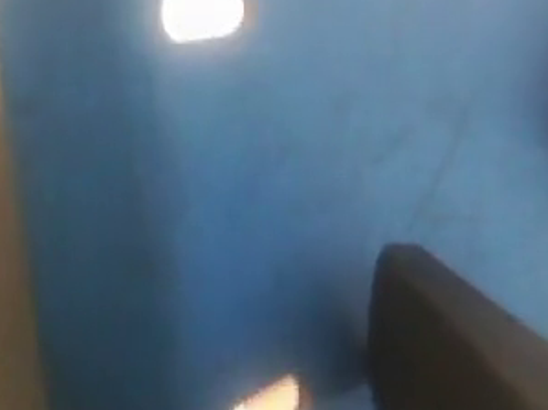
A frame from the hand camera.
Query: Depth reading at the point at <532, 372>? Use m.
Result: 0.090
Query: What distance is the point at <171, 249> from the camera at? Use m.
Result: 0.107
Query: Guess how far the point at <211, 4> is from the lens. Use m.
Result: 0.110
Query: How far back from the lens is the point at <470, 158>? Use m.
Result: 0.153
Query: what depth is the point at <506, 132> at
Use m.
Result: 0.161
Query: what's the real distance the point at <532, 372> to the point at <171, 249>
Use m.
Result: 0.041
